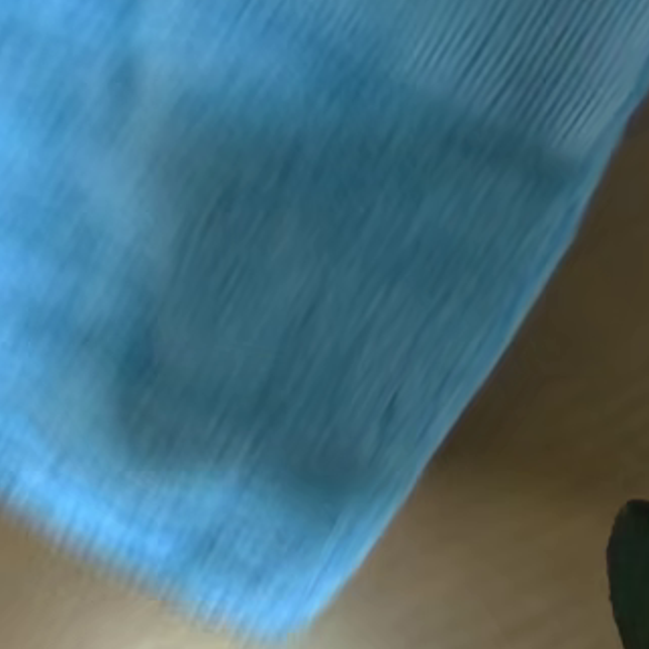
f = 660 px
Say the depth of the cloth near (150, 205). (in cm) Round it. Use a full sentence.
The camera is separated from the cloth near (150, 205) by 14 cm.
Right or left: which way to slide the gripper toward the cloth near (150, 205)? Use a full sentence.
In this image, the cloth near (150, 205) sits on the gripper's left.
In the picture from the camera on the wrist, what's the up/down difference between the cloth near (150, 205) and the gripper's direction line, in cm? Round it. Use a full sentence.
In the wrist camera image, the vertical offset of the cloth near (150, 205) from the gripper's pointing line is 3 cm up.
